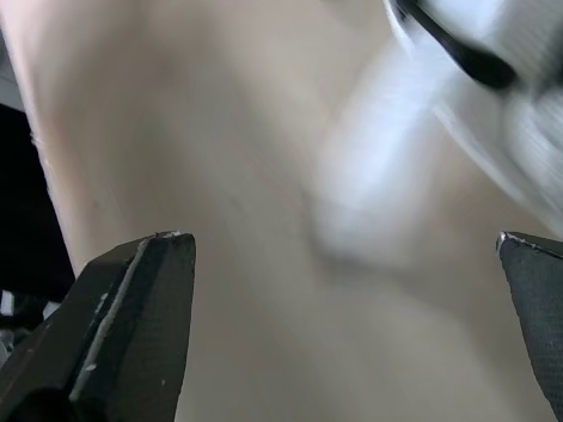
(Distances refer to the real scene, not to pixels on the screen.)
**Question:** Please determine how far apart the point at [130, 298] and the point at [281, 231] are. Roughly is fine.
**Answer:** about 0.09 m

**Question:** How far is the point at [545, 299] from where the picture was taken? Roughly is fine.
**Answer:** about 0.08 m

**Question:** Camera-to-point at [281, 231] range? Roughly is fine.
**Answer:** about 0.15 m

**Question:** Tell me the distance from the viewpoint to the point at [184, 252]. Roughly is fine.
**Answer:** about 0.09 m

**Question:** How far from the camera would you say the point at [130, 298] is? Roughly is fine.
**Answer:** about 0.07 m

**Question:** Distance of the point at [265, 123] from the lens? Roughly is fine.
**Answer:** about 0.17 m

